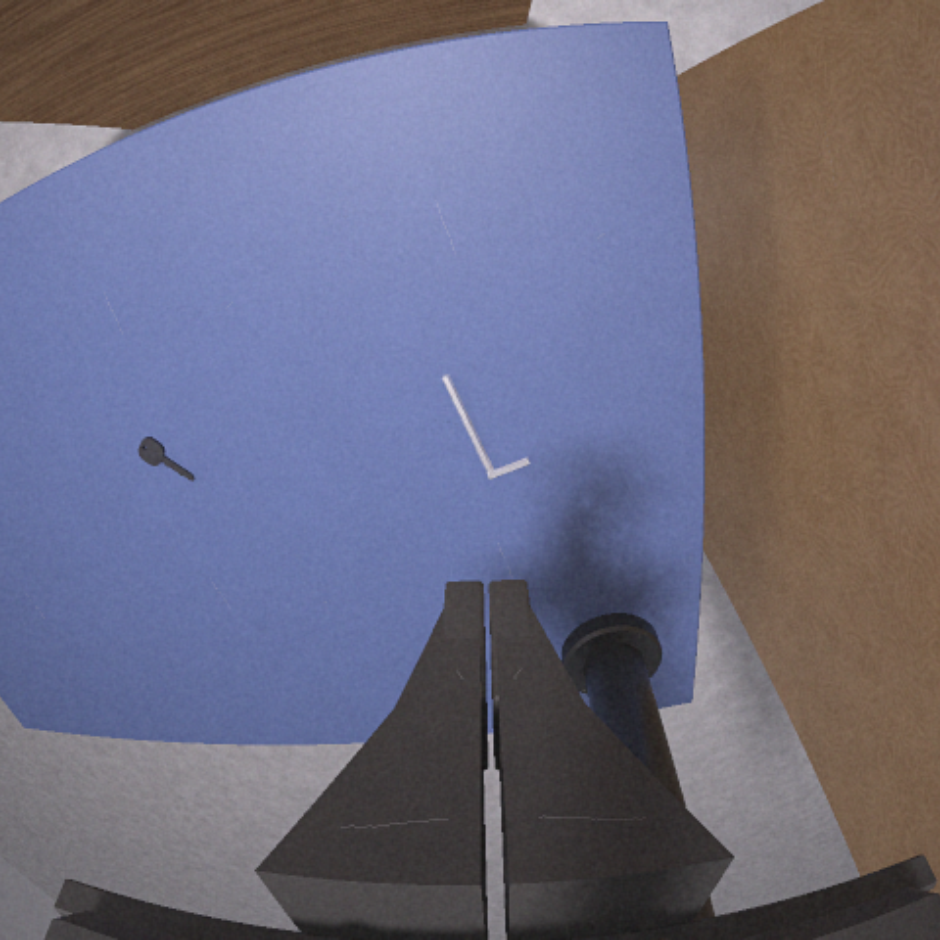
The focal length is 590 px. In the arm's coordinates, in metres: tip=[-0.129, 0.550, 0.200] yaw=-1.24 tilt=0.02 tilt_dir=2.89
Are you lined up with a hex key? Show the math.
Hex key: pixel (474, 435)
Spot straight below the gripper: (484, 319)
Offset right in the image ≈ -0.009 m
Offset up in the image ≈ -0.081 m
Image right, in the arm's axes = (cos(yaw), sin(yaw)) = (cos(-1.24), sin(-1.24)) = (0.325, -0.946)
Image up, in the arm's axes = (-sin(yaw), cos(yaw)) = (0.946, 0.325)
Move = offset right * image right + offset up * image up = -0.009 * (0.325, -0.946) + (-0.081) * (0.946, 0.325) = (-0.080, -0.018) m
Goal = tip + move = (-0.129, 0.550) + (-0.080, -0.018) = (-0.209, 0.532) m
Length of the move = sqrt((-0.080)^2 + (-0.018)^2) = 0.082 m
Lined up (within 0.02 m)? 0.082 >= 0.02, so no
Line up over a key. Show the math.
Key: pixel (157, 457)
Spot straight below the gripper: (484, 319)
Offset right in the image ≈ -0.261 m
Offset up in the image ≈ -0.092 m
Image right, in the arm's axes = (cos(yaw), sin(yaw)) = (cos(-1.24), sin(-1.24)) = (0.325, -0.946)
Image up, in the arm's axes = (-sin(yaw), cos(yaw)) = (0.946, 0.325)
Move = offset right * image right + offset up * image up = -0.261 * (0.325, -0.946) + (-0.092) * (0.946, 0.325) = (-0.172, 0.217) m
Goal = tip + move = (-0.129, 0.550) + (-0.172, 0.217) = (-0.301, 0.767) m
Length of the move = sqrt((-0.172)^2 + 0.217^2) = 0.277 m
Lined up before moving (within 0.02 m)? 0.277 >= 0.02, so no
